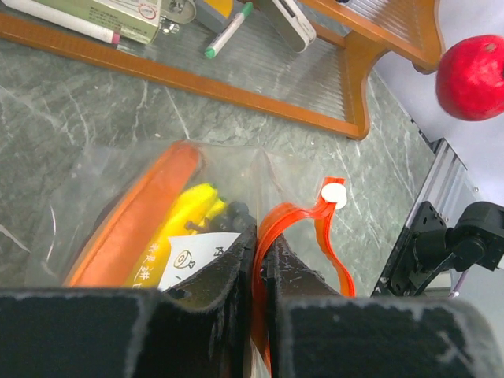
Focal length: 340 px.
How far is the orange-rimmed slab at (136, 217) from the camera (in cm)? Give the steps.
Actual size ~ 2.9 cm
Edge pixels: (116, 206), (157, 230)
Size in pixels = sqrt((157 - 116)**2 + (230 - 206)**2) = 48 px
Distance = focal length * actual size / size in pixels = 340 * 2.9 / 48 = 20.5 cm
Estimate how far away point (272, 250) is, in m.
0.109
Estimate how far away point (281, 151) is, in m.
0.462
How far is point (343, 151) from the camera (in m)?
0.535
